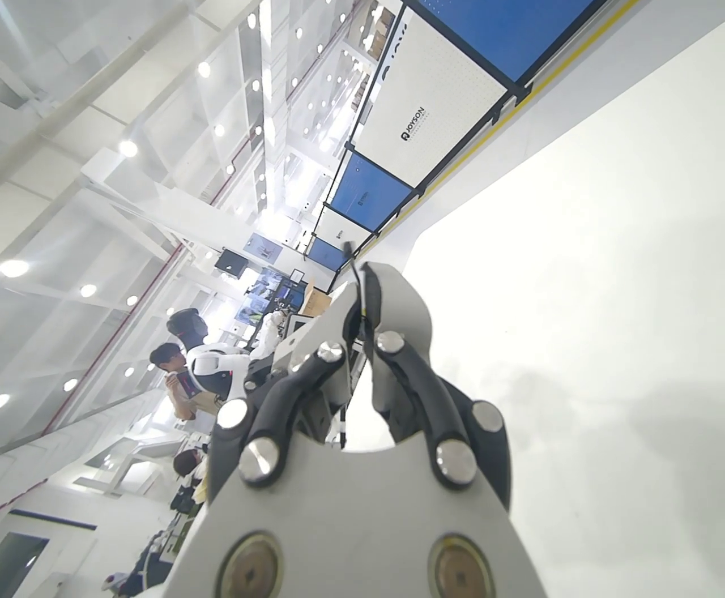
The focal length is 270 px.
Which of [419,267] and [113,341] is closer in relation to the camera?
[419,267]

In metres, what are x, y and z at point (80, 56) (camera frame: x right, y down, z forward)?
(-3.218, -2.553, 2.755)

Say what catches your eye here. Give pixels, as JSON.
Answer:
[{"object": "black zip tie", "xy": [354, 275]}]

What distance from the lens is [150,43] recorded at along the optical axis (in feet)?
10.675

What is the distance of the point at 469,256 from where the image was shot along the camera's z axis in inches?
17.63

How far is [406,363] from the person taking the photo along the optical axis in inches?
3.37

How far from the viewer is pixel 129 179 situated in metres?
3.548

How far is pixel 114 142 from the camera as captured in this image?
10.793 feet

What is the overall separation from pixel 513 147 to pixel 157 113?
4.965m

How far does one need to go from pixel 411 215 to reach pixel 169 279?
493.9cm

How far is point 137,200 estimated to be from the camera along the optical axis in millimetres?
3805

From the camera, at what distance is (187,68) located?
11.673 ft

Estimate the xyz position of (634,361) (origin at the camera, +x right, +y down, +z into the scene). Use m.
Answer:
(0.195, 0.055, 0.187)

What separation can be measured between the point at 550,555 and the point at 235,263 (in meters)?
5.862

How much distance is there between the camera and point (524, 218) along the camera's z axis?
0.364m

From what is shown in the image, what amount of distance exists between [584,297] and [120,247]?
6070 mm

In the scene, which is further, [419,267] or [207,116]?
[207,116]

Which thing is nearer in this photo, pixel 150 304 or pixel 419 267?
pixel 419 267
